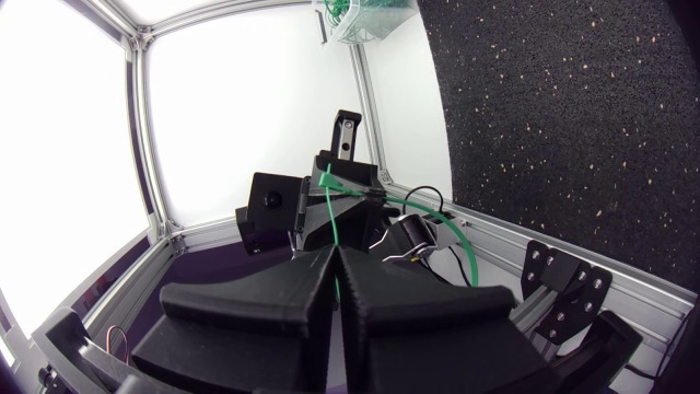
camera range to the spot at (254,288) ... 2 in
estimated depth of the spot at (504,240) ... 14 in
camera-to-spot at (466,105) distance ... 16 in
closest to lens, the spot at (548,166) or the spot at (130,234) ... the spot at (548,166)
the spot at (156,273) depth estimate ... 21 in
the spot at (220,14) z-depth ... 24 in
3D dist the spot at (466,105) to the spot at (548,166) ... 8 in
